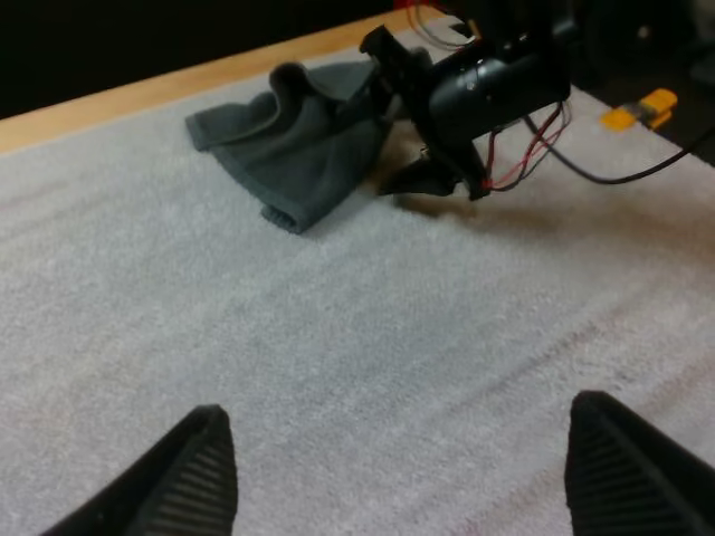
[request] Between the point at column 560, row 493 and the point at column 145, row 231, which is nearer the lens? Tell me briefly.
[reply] Pretty sure it's the point at column 560, row 493.
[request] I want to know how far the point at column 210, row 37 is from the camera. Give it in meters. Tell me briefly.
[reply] Its depth is about 0.826 m.
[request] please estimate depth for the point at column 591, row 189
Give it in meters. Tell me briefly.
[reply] About 0.636 m.
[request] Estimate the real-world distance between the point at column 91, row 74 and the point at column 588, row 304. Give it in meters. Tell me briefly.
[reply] About 0.576 m apart.
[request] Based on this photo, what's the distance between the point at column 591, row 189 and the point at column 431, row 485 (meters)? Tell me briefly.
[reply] About 0.348 m apart.
